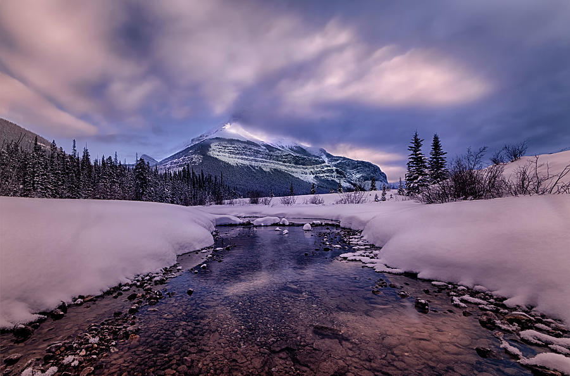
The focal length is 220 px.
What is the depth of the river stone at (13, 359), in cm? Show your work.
Opposite edges: (3, 362), (21, 355)
Physical span ≈ 32.6 cm
Span in the image = √((21 − 3)² + (362 − 355)²) = 19 px
Distance = focal length × physical span ÷ span in the image = 220 × 32.6 ÷ 19 = 377.5 cm
